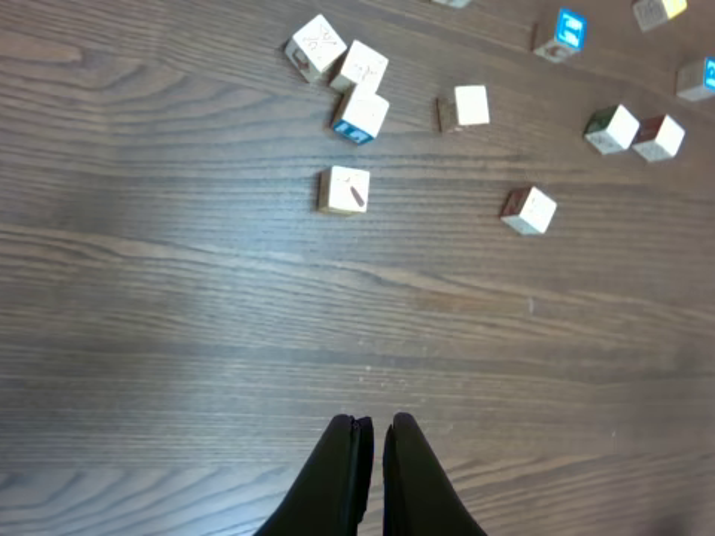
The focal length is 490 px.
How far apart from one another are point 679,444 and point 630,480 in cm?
7.9

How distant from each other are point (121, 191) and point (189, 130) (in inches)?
2.53

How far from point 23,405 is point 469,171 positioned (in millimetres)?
382

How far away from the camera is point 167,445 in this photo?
347 millimetres

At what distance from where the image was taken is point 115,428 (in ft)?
1.098

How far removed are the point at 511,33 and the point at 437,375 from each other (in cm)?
31.9

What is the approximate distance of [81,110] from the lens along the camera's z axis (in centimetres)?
32.3

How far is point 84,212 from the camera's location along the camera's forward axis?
32.5 centimetres

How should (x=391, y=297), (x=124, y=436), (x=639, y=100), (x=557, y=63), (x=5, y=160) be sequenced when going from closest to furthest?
(x=5, y=160), (x=124, y=436), (x=391, y=297), (x=557, y=63), (x=639, y=100)

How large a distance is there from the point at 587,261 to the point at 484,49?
0.226 metres

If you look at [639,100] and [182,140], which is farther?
[639,100]

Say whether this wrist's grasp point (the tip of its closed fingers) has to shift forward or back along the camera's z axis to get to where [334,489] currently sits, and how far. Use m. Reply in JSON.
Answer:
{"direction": "back", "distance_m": 0.027}

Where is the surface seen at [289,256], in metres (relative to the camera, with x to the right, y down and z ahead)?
(-0.052, -0.009, 0.375)

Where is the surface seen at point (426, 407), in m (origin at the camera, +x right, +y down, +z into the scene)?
(0.060, 0.121, 0.420)

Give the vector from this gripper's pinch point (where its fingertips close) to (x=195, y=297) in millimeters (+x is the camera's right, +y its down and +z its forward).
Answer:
(-117, -13, 256)

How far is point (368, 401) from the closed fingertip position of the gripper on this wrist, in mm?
316

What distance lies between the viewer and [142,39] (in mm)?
336

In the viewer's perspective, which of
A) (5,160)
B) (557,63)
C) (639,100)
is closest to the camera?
(5,160)

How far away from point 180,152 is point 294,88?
0.099 m

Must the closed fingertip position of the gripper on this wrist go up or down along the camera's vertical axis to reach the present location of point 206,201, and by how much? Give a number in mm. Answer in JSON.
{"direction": "up", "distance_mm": 82}

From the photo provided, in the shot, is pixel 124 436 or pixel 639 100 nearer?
pixel 124 436

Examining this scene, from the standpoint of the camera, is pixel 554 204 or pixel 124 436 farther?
pixel 554 204

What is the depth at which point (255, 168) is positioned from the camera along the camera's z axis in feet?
1.196

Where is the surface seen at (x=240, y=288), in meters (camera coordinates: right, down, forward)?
(-0.087, 0.015, 0.362)

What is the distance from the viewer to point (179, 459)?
0.350m

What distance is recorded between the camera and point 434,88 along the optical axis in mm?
415

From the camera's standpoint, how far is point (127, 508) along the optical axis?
1.111ft
